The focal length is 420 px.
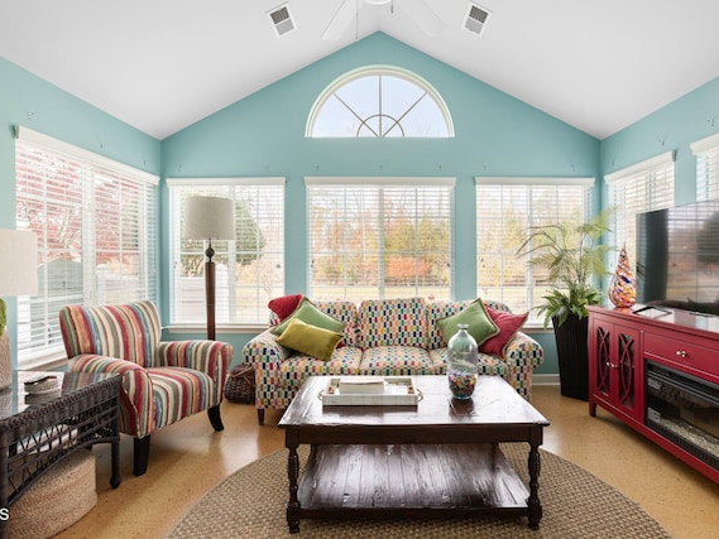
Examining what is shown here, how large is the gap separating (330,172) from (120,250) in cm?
202

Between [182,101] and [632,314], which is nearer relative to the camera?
[632,314]

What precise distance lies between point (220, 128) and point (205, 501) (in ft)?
11.0

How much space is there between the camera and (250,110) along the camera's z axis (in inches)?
165

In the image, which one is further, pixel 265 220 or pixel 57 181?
pixel 265 220

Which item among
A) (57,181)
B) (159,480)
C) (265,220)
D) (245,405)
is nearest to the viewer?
(159,480)

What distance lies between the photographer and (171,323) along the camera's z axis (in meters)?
4.34

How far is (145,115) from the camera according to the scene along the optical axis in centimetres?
377

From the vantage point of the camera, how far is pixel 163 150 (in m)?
4.29

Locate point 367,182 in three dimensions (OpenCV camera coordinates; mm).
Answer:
(78, -853, 4129)

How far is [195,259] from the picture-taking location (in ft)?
14.2

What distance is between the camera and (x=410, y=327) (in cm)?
374

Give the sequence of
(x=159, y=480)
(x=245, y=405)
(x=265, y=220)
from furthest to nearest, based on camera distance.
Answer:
(x=265, y=220) → (x=245, y=405) → (x=159, y=480)

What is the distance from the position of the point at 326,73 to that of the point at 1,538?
4.04 m

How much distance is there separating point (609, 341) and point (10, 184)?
4087 millimetres

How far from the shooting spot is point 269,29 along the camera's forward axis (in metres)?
3.34

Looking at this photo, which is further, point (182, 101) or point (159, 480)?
point (182, 101)

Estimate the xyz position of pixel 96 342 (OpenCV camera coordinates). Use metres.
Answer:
(-1.66, 0.47, 2.72)

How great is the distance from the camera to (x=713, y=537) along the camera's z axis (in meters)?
1.80

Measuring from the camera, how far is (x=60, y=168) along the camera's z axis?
3064 mm

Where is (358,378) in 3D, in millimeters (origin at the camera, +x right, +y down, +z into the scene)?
(-5, 650, 2517)

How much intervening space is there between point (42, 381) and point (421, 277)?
307 cm

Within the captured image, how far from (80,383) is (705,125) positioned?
13.7ft
